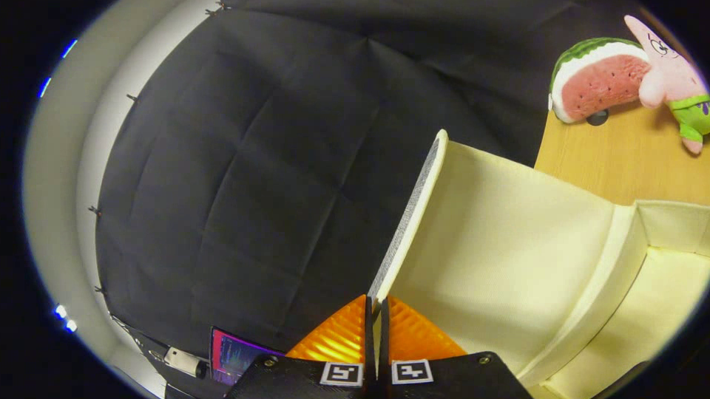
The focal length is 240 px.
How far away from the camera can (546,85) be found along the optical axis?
0.45 metres

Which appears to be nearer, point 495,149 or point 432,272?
point 432,272

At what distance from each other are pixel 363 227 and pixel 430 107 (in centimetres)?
51.9

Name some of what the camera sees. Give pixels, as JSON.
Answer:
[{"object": "box", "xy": [663, 294]}]

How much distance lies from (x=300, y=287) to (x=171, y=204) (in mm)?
563

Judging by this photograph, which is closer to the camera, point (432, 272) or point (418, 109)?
point (432, 272)

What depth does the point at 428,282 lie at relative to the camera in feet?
0.54

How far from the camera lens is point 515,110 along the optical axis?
66.9cm

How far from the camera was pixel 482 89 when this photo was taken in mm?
674

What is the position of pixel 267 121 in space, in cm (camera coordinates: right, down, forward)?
(-28.9, -28.9, 71.9)

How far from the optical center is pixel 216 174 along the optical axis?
70.3 cm

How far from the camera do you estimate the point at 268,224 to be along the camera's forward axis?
2.361ft

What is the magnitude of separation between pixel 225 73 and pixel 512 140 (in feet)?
3.79

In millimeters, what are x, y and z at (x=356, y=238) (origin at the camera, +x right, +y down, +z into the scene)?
(5, 139, 749)

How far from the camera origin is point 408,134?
75.3 cm

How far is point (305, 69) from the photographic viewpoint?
2.379 ft

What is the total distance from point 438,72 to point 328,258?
32.51 inches

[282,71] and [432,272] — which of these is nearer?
[432,272]
